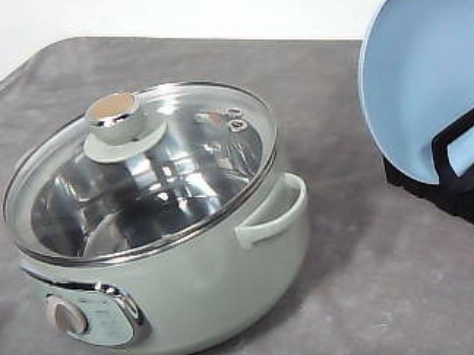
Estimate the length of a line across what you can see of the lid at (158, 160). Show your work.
True size ≈ 23.4 cm
Endpoints: (13, 233), (265, 107)
Apparent size = sqrt((265 - 13)^2 + (233 - 107)^2) = 282 px
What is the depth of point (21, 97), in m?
1.012
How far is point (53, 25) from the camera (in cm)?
114.4
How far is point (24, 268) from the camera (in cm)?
52.2
